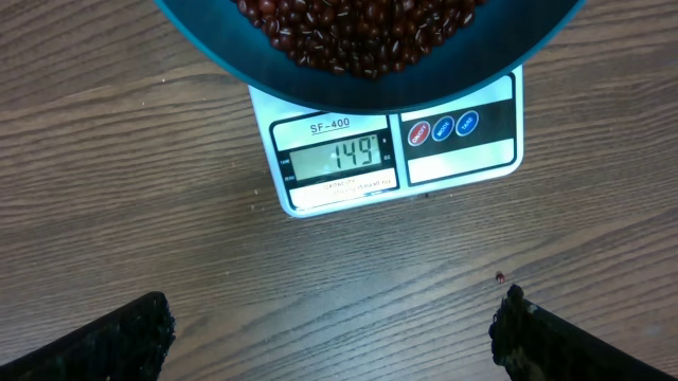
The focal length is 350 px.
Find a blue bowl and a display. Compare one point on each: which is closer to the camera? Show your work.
Blue bowl: pixel (516, 24), depth ≈ 13.3 cm
Display: pixel (344, 155), depth ≈ 20.5 cm
Comparison: 13.3 < 20.5
Closer to the camera: blue bowl
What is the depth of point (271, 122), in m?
0.20
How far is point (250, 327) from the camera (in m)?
0.25
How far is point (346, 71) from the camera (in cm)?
16.7
